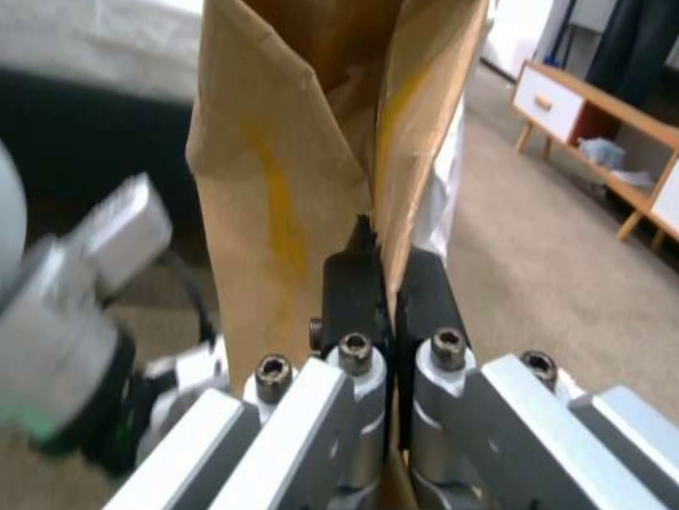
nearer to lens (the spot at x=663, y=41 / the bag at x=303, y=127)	bag at x=303, y=127
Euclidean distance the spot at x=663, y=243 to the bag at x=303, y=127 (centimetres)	236.3
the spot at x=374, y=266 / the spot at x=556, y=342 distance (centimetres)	124.7
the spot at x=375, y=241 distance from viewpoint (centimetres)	11.6
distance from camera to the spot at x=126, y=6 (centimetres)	59.1
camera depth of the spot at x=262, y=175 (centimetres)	13.6
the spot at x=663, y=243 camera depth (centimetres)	191.6
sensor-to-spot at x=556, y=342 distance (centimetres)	117.7
